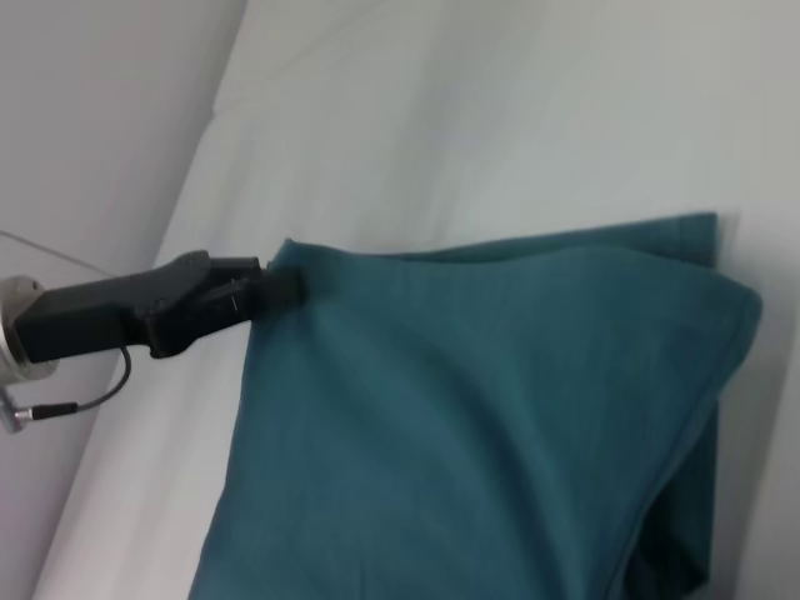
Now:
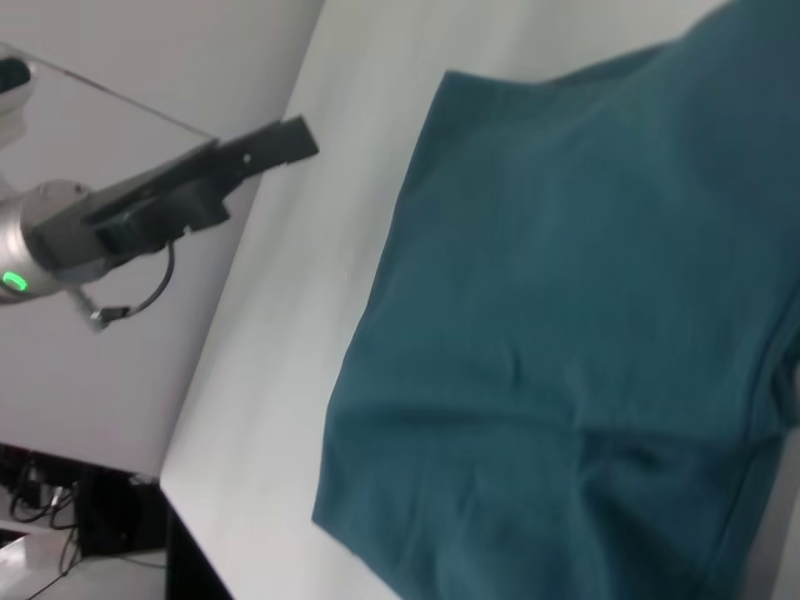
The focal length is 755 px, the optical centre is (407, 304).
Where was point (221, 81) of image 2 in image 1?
[95, 206]
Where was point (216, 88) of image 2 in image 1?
[89, 213]
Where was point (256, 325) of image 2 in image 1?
[127, 471]
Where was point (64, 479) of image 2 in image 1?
out of view
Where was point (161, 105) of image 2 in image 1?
[28, 232]
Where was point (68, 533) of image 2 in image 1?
out of view
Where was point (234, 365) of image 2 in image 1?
[101, 515]
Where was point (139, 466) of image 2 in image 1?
out of view
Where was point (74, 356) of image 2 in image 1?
out of view
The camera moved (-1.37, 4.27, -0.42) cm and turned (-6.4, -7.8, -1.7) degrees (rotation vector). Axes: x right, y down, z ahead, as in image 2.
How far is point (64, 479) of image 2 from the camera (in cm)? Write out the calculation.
Same point in image 1: out of view, so can't triangulate
Estimated depth ≈ 175.0 cm
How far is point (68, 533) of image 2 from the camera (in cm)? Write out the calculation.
Same point in image 1: out of view, so can't triangulate
Estimated depth ≈ 181.1 cm
